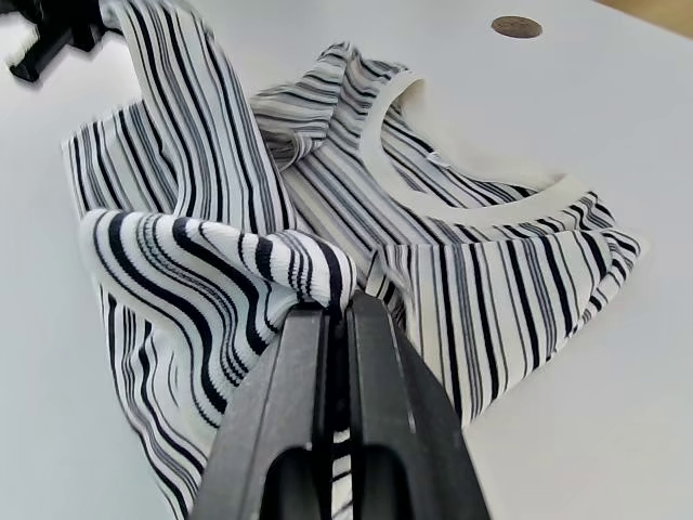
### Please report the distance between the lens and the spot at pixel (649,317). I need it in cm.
17.6 centimeters, roughly.

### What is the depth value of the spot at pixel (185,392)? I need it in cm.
Its depth is about 10.8 centimeters.

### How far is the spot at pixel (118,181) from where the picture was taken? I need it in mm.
Maybe 197 millimeters.

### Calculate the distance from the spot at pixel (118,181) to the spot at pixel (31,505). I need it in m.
Approximately 0.169 meters.

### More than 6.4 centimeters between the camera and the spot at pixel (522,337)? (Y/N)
Y

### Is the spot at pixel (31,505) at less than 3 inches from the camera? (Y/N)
N

